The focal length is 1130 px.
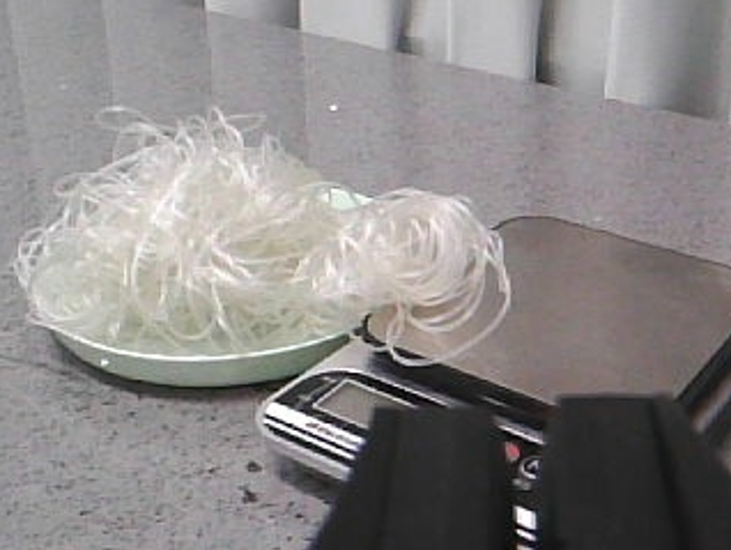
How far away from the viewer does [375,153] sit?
0.725 meters

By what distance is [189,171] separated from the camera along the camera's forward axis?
51.2 cm

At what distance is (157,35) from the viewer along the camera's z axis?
959 millimetres

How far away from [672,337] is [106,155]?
0.411m

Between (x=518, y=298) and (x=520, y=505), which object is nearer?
(x=520, y=505)

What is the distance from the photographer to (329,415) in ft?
1.459

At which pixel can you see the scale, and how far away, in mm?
(575, 318), 468 mm

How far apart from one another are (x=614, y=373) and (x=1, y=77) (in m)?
0.597

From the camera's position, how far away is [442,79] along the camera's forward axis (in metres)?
0.848

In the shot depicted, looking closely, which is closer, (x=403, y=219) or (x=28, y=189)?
(x=403, y=219)

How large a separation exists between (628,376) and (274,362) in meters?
0.151

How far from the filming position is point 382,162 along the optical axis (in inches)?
28.10

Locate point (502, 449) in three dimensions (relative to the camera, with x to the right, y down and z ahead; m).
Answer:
(0.013, 0.016, 0.105)

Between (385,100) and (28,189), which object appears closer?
(28,189)

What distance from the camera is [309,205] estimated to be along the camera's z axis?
503mm

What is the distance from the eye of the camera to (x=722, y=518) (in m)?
0.086

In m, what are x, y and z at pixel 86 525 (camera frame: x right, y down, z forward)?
(-0.098, 0.088, 0.429)

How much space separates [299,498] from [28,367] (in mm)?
156
